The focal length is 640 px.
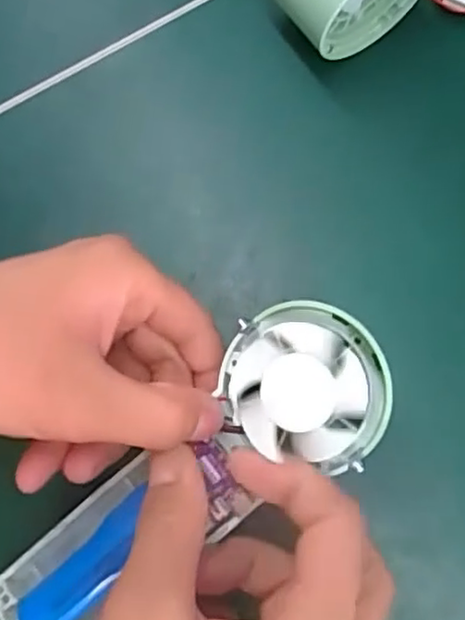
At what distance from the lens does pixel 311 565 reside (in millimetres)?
212

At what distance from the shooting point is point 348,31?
0.943 feet

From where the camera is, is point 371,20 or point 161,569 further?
point 371,20

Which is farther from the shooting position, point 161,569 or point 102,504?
point 102,504

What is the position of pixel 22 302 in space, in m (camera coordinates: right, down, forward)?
(-0.069, -0.004, 0.215)

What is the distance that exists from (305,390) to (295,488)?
0.032 metres

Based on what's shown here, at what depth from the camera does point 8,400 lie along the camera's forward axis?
0.212m

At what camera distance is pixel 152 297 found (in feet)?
0.789

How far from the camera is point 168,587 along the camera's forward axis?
0.201m

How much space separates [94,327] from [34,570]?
0.108 meters

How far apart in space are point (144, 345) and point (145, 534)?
0.238ft

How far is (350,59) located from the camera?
0.295m

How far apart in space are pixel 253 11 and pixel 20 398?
210 mm

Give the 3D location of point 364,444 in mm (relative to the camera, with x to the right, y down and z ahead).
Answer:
(48, 47, 239)

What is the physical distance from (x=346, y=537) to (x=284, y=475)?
28 millimetres

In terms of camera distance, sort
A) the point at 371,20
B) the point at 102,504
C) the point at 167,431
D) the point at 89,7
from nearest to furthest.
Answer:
1. the point at 167,431
2. the point at 102,504
3. the point at 371,20
4. the point at 89,7

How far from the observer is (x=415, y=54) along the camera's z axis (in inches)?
11.44

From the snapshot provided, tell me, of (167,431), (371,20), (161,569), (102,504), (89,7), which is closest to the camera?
(161,569)

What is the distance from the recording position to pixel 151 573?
20.5 cm

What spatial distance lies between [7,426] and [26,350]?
0.026 metres

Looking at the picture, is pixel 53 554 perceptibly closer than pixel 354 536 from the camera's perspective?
No

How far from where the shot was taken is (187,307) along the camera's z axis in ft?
0.817

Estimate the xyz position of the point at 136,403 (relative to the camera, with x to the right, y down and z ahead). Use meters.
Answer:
(-0.032, 0.030, 0.223)
